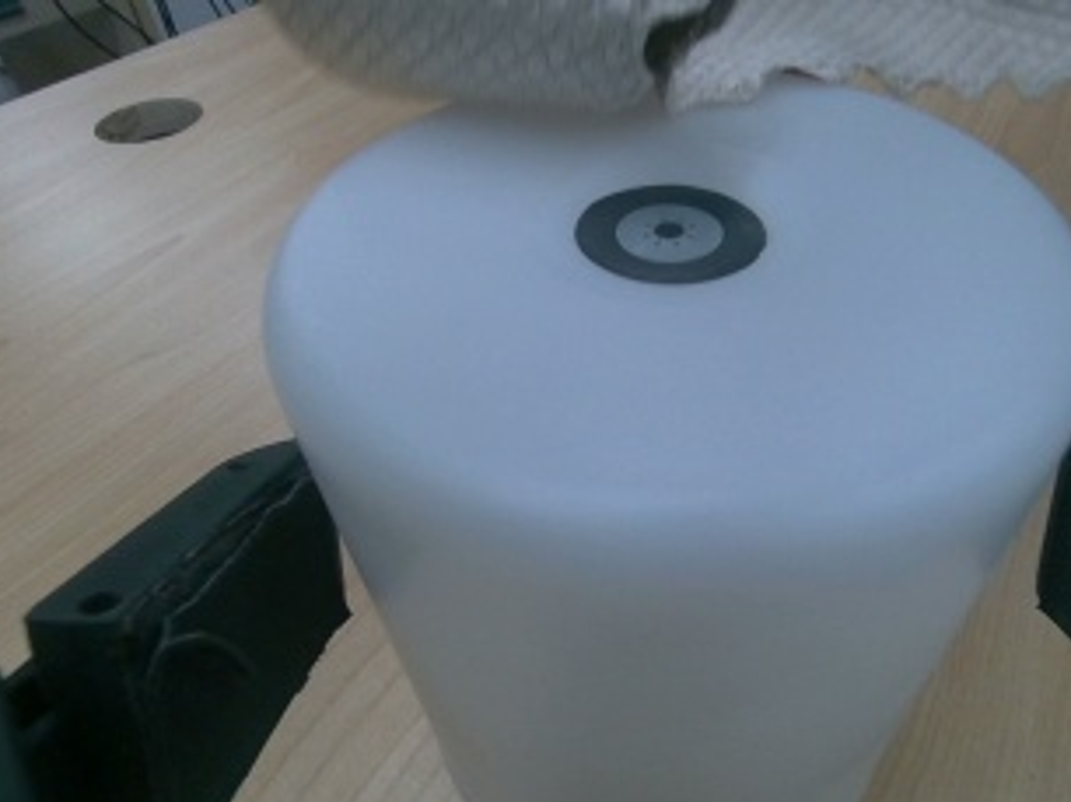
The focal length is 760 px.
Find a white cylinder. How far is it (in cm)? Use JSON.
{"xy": [680, 481], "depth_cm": 5.0}
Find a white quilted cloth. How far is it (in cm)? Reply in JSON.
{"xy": [509, 68], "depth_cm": 8.6}
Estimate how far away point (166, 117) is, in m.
0.374
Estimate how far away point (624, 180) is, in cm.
7.4
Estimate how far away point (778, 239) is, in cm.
6.9
